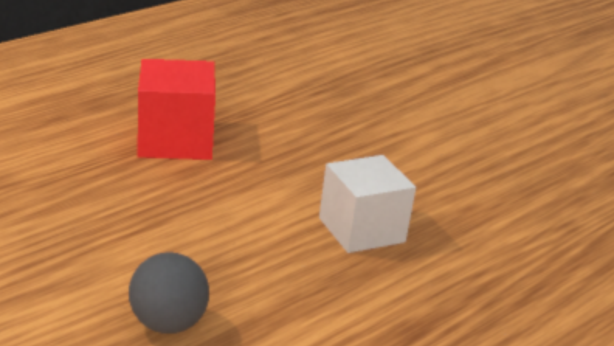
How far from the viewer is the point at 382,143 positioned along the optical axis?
27.76 inches

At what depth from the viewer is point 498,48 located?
88.0 cm

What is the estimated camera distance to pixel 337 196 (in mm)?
583

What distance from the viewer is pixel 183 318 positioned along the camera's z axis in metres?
0.479

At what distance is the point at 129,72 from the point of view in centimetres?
76.9

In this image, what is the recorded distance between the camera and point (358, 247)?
0.582m

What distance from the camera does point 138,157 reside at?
0.653 meters

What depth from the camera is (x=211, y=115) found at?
2.105ft
